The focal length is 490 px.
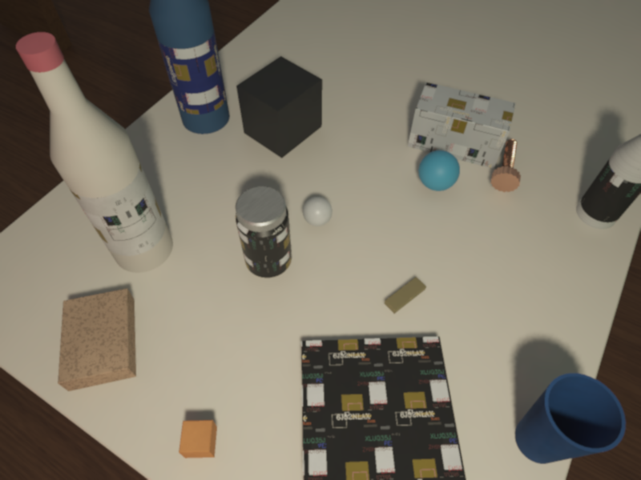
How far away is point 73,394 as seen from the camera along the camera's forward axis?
1.766 ft

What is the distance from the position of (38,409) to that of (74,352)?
33.21 inches

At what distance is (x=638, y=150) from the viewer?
56.9 cm

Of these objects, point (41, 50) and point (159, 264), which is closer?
point (41, 50)

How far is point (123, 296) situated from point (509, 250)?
486 millimetres

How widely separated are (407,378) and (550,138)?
0.470m

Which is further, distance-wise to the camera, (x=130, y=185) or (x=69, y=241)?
(x=69, y=241)

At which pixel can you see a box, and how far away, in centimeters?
(97, 340), 54.3 centimeters

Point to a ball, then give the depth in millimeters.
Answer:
(439,170), 661 millimeters

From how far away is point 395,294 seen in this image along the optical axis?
0.600 meters

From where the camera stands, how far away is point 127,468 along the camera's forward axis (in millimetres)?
1131

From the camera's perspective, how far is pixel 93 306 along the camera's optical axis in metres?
0.566

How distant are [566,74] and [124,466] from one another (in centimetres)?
122.6

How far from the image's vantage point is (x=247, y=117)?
0.728 m

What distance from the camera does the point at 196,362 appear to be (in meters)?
0.559

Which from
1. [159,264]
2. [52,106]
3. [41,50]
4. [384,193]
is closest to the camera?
[41,50]

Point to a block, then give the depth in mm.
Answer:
(405, 294), 599 mm

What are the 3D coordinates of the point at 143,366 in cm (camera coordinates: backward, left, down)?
(-55.7, 20.0, 14.3)

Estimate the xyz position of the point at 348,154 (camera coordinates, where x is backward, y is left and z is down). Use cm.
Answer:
(-74.4, -4.2, -13.0)

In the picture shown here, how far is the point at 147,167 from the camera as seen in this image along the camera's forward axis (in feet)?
2.383

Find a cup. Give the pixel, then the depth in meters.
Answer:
(574, 418), 0.482 meters
